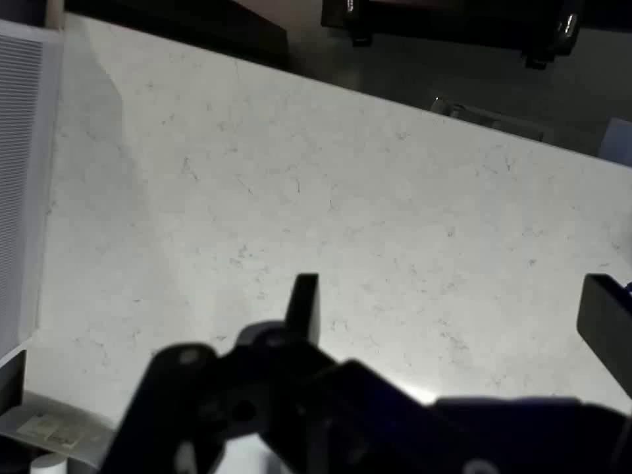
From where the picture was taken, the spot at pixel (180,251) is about 47.3 cm away.
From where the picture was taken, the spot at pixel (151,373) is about 10.5 cm away.
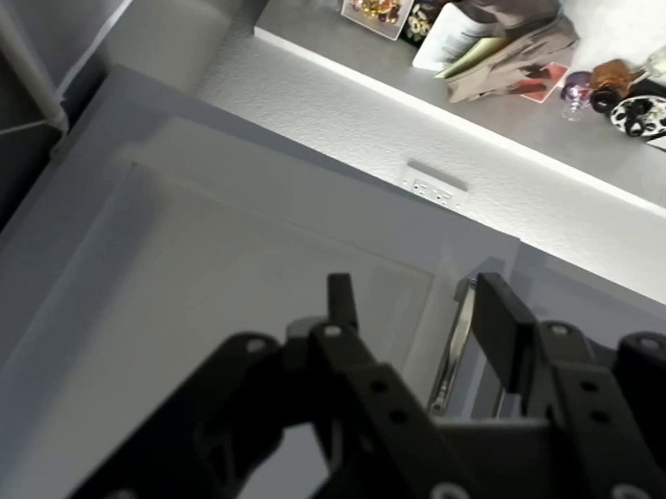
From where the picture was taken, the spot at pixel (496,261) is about 48.7 cm away.
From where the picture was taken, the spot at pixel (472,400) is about 43.5 cm away.
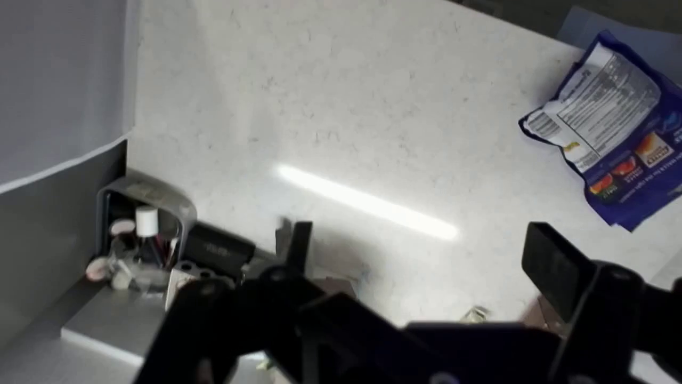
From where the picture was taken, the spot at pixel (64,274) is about 62.9 cm away.
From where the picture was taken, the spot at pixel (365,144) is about 55.9 cm away.
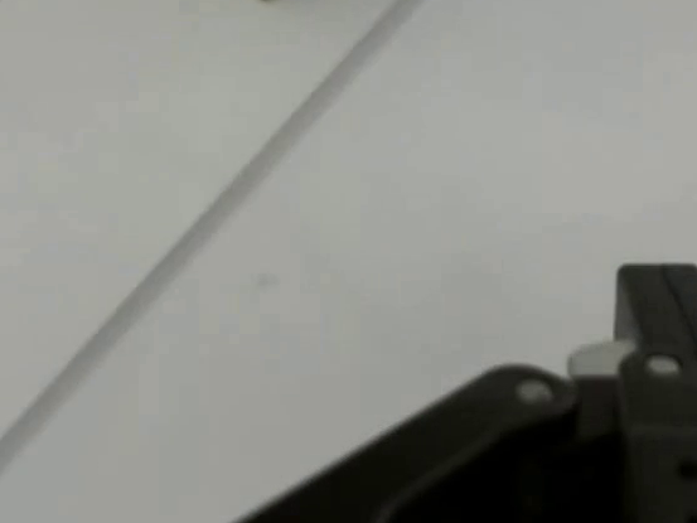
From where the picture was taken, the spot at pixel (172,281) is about 21.7 cm away.
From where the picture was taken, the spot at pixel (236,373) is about 22.3 cm away.
